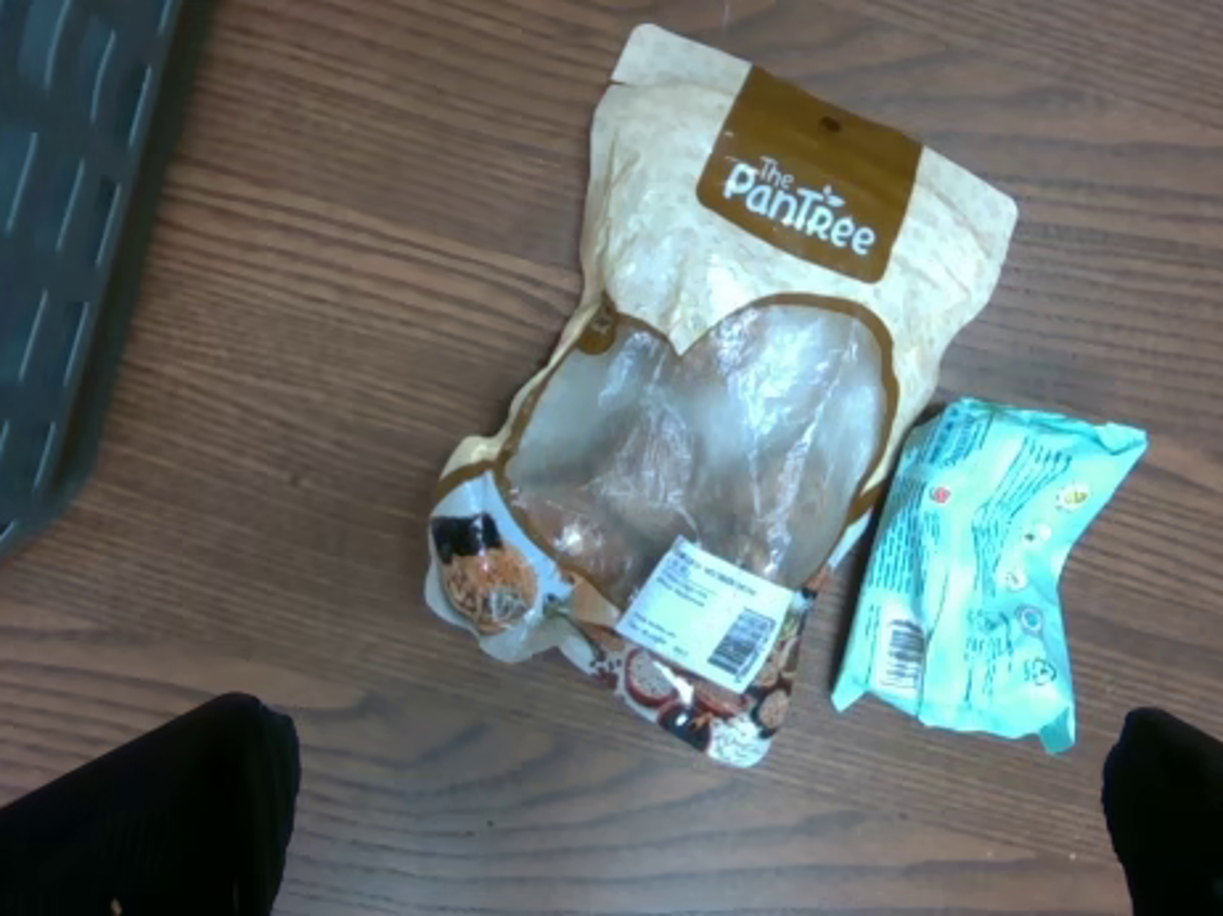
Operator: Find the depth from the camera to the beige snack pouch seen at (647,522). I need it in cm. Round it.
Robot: That's 27 centimetres.
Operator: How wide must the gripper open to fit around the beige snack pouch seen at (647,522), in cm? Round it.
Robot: Approximately 12 centimetres.
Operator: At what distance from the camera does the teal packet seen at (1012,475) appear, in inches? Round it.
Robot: The camera is 11 inches from the teal packet seen at (1012,475).
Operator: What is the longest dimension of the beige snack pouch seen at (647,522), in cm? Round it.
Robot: About 21 centimetres, I think.
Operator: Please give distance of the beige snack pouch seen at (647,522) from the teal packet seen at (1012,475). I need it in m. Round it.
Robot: About 0.12 metres.
